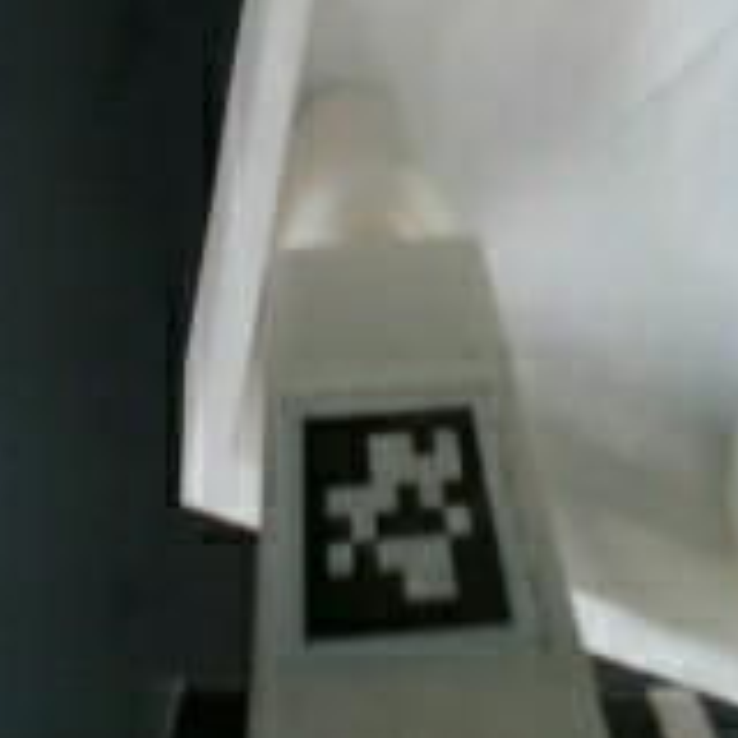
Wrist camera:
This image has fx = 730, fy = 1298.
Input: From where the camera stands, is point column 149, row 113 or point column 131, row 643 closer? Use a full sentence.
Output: In this photo, of point column 149, row 113 and point column 131, row 643, the one closer to the camera is point column 149, row 113.
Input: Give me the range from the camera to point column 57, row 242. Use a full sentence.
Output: From the lens, point column 57, row 242 is about 134 millimeters away.
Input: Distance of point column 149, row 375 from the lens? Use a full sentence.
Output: Looking through the camera, point column 149, row 375 is about 144 millimeters away.
